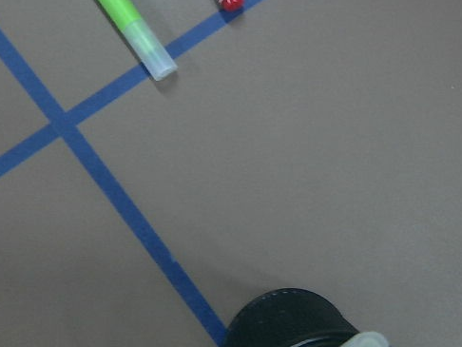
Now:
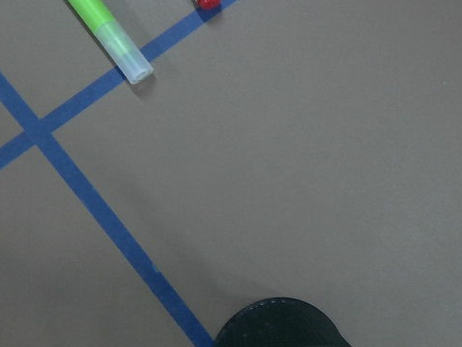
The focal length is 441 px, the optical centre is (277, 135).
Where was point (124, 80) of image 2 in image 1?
[148, 76]
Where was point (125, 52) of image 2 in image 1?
[151, 50]
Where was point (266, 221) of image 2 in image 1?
[281, 216]
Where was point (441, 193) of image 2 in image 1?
[446, 193]
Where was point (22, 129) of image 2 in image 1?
[48, 121]
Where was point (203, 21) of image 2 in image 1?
[226, 22]
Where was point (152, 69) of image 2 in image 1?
[176, 67]
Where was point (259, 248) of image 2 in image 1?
[273, 241]
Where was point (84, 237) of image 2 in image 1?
[107, 226]
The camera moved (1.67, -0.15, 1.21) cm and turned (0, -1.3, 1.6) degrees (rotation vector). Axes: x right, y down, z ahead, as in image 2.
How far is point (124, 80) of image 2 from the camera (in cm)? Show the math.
Same point in image 1: (148, 76)
Lens distortion: small
With the camera's turn undone = (148, 76) rotated by (0, 1.3, -1.6) degrees = (157, 80)
Shift in x = 157 - 124 = 33 px
Pixels from centre = 157 - 277 = -120 px
Depth = (focal length * move right - pixels from centre * move ahead) / shift = (441 * 1.67 - (-120) * 1.21) / 33 = (736.47 - (-145.2)) / 33 = 881.67 / 33 = 26.7 cm
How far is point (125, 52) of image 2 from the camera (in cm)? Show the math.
Same point in image 1: (151, 50)
Lens distortion: small
With the camera's turn undone = (151, 50) rotated by (0, 1.3, -1.6) degrees = (159, 54)
Shift in x = 159 - 125 = 34 px
Pixels from centre = 159 - 277 = -118 px
Depth = (focal length * move right - pixels from centre * move ahead) / shift = (441 * 1.67 - (-118) * 1.21) / 34 = (736.47 - (-142.78)) / 34 = 879.25 / 34 = 25.9 cm
